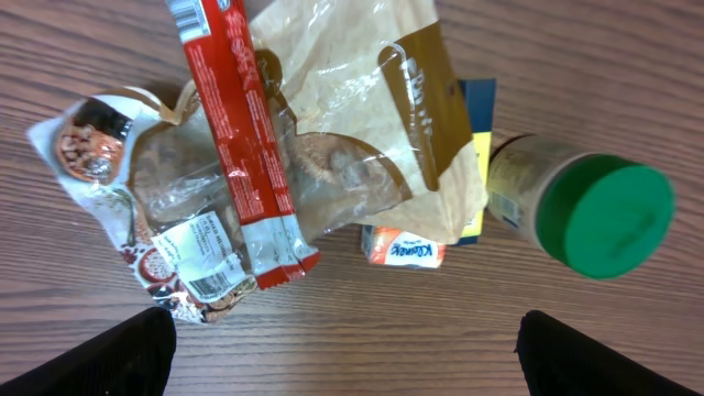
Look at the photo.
Query: Given the white barcode label at column 194, row 20 and the green-lidded jar at column 585, row 201, return the one closer to the camera.
Result: The white barcode label
Query: Confirm or deny: the green cap at column 607, row 202 is wider than 48mm.
Result: Yes
